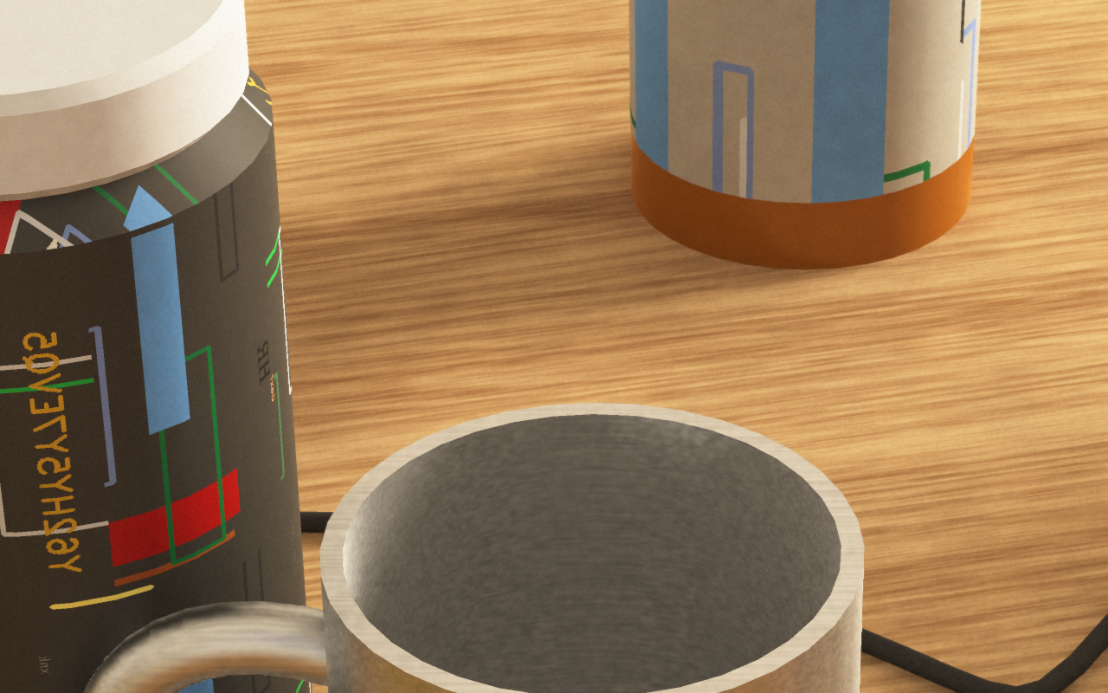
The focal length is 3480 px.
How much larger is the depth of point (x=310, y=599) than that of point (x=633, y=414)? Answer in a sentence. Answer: How much farther point (x=310, y=599) is than point (x=633, y=414) from the camera: 10.9 cm.
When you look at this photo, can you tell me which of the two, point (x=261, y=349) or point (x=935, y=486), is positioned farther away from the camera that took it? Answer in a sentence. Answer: Comparing point (x=935, y=486) and point (x=261, y=349), the more distant object is point (x=935, y=486).
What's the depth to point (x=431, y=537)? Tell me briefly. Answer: The depth of point (x=431, y=537) is 48.4 cm.
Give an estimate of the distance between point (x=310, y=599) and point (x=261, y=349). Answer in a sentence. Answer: The actual distance between point (x=310, y=599) and point (x=261, y=349) is close to 12.6 cm.
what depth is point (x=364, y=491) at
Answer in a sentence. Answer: The distance from the camera to point (x=364, y=491) comes out to 46.9 cm.
